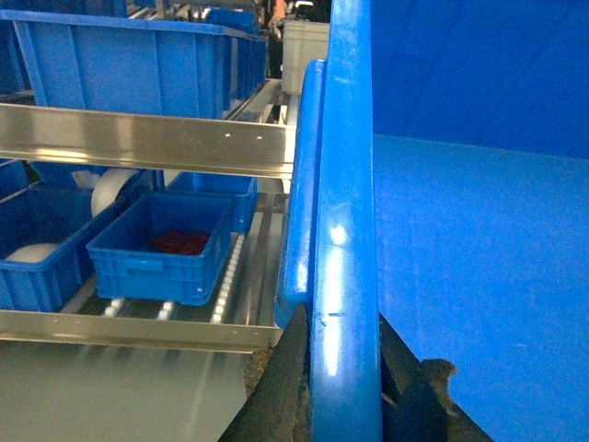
(1) Give the depth of the blue box at pixel <161, 243> relative to the camera. (in inches)
Solution: about 52.0 in
(2) How far is the surface at <524, 26> from me, looking through this camera, in inches?
Solution: about 8.7 in
(3) The blue box at pixel <161, 243> and the surface at <526, 203>: distance, in inches?
Solution: about 48.5 in
(4) Give the depth of the surface at <173, 234> relative to the camera. (in inches)
Solution: about 53.6 in
(5) Which of the surface at <526, 203> and the surface at <342, 396> is at the front, depth-wise?
Solution: the surface at <342, 396>
(6) Q: distance between the surface at <320, 222> and the surface at <173, 234>, in inches?
Solution: about 53.3 in
(7) From where this photo was taken, how far away is the surface at <245, 410>, in inches?
Solution: about 2.7 in
